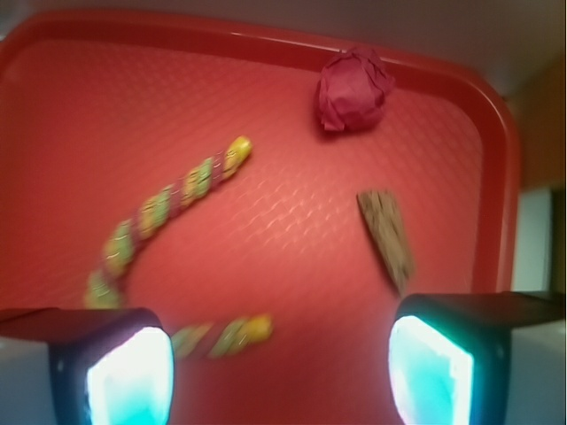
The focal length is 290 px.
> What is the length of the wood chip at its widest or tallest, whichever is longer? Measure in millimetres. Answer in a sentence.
A ruler laid along the wood chip would read about 61 mm.
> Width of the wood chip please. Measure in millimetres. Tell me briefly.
Measured across, the wood chip comes to 20 mm.
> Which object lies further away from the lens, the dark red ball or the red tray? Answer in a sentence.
Of the dark red ball and the red tray, the one with the larger depth is the red tray.
